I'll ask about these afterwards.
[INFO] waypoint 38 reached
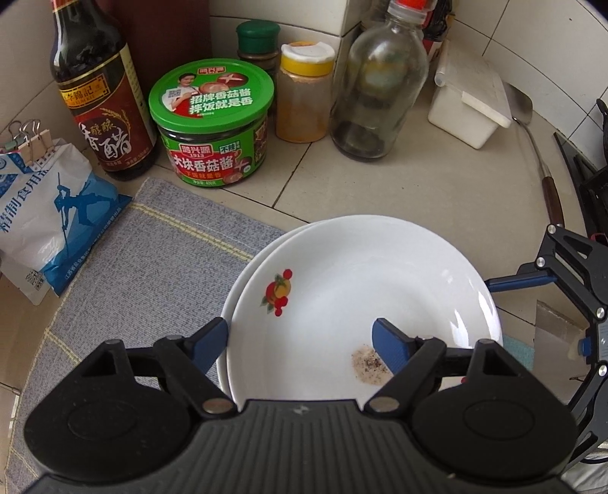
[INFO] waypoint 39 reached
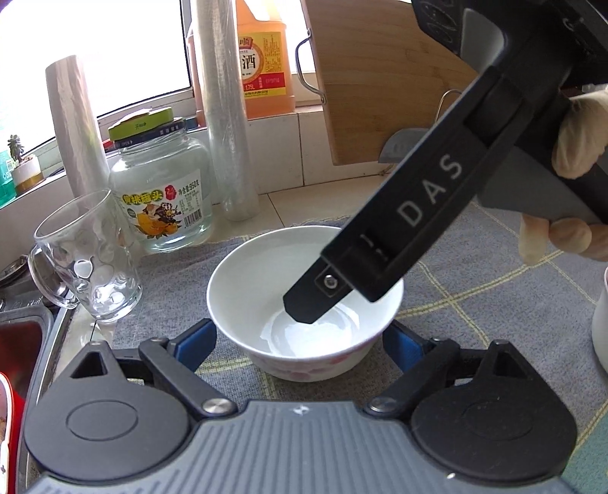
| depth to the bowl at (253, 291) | 18.2 centimeters |
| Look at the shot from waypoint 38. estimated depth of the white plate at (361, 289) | 17.9 centimeters |
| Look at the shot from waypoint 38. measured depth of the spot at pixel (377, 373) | 16.5 centimeters |
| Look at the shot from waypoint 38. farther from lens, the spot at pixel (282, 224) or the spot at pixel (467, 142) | the spot at pixel (467, 142) |
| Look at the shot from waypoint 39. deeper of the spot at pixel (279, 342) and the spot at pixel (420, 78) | the spot at pixel (420, 78) |
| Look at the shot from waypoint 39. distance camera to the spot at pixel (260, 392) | 15.0 centimeters |
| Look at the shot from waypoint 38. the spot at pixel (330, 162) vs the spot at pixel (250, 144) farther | the spot at pixel (330, 162) |
